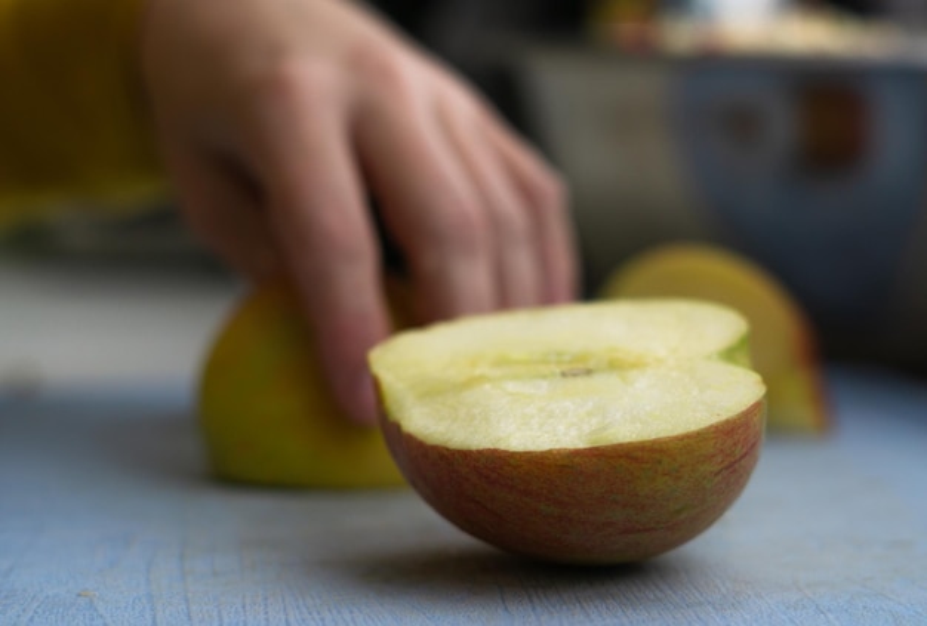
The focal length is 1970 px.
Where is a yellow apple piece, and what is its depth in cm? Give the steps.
Location: (576, 425)
Edge pixels: (384, 422), (763, 425)
Span in the image = √((763 - 384)² + (425 - 422)²) = 379 px
Actual span ≈ 7.0 cm
Distance = focal length · actual span / span in the image = 1970 · 7.0 / 379 = 36.4 cm
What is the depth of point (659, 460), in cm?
35.2
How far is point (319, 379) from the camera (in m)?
0.466
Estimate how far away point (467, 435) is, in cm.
36.0
